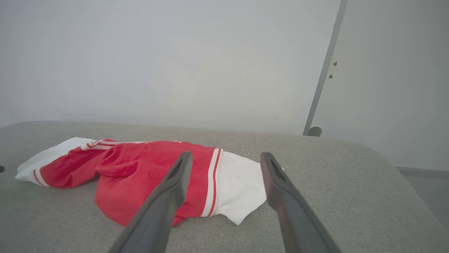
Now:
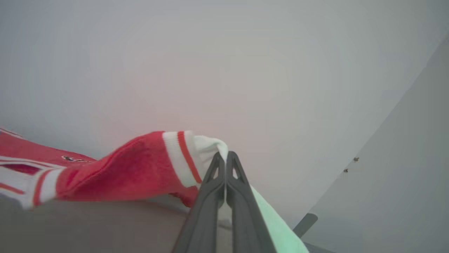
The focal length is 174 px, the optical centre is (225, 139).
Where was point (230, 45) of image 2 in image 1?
out of view
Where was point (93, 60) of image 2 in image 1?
[110, 32]
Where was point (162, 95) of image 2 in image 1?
[166, 47]
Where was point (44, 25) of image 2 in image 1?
[68, 13]
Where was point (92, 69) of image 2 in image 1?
[110, 39]
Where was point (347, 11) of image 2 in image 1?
out of view
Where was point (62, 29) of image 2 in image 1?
[84, 13]
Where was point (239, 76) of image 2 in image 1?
[216, 19]
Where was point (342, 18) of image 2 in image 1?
out of view
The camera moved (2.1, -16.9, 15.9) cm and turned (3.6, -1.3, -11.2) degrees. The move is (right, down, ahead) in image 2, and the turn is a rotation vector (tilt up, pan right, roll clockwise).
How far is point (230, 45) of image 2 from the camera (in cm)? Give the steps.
Same point in image 1: out of view, so can't triangulate
Depth by eye ≈ 28.1 cm
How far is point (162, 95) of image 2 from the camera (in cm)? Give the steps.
Same point in image 1: (166, 47)
Lens distortion: small
Without the rotation = (166, 47) rotated by (-3.6, 1.3, 11.2) degrees = (189, 52)
Shift in y = 52 - 95 = -43 px
Pixels from centre = 52 - 139 = -87 px
Depth = (focal length × move down - pixels from centre × move ahead) / shift = (174 × (-16.9) - (-87) × 15.9) / (-43) = (-2940.6 - (-1383.3)) / (-43) = -1557.3 / (-43) = 36.2 cm
